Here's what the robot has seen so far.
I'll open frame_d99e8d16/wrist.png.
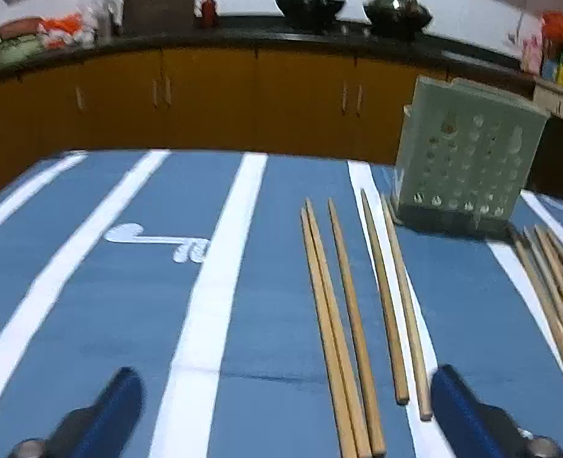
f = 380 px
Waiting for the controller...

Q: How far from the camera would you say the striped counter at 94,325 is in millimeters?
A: around 219 mm
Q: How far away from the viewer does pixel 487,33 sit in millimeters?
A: around 1663 mm
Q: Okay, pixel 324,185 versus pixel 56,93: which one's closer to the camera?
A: pixel 324,185
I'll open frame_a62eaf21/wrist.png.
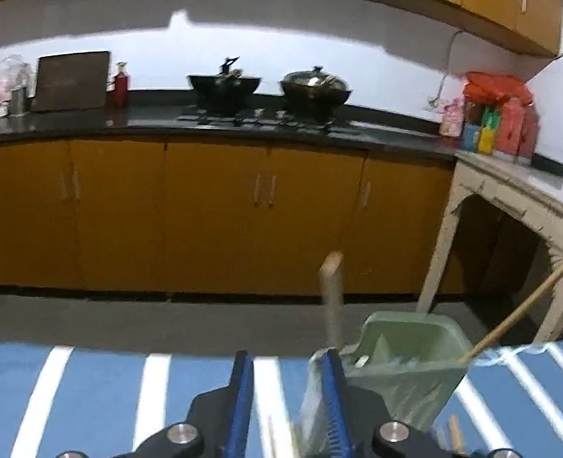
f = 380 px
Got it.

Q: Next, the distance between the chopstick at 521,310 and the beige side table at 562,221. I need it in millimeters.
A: around 867 mm
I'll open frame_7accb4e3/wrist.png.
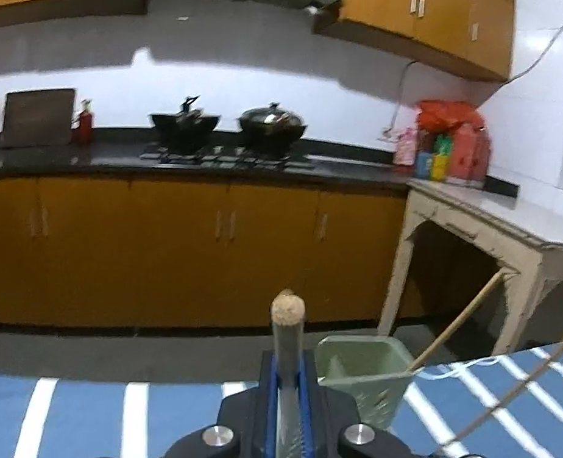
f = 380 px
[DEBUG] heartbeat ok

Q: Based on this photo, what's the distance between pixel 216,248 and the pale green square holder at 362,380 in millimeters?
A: around 1242 mm
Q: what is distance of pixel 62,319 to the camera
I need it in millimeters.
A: around 1417 mm
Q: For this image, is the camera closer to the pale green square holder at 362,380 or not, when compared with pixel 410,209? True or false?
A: true
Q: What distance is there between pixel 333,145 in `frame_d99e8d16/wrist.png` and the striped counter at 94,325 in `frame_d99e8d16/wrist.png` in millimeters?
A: around 1409 mm
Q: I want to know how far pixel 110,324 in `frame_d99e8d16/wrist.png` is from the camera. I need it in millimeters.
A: around 221 mm
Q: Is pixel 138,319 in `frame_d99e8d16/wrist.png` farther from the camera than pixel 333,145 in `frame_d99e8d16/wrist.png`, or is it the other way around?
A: pixel 333,145 in `frame_d99e8d16/wrist.png`
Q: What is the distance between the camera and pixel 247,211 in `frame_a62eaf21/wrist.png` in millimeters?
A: around 1463 mm
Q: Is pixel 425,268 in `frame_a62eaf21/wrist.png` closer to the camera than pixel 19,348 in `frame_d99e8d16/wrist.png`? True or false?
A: false
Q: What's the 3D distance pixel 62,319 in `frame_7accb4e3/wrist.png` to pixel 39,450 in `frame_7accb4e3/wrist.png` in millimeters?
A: around 1321 mm
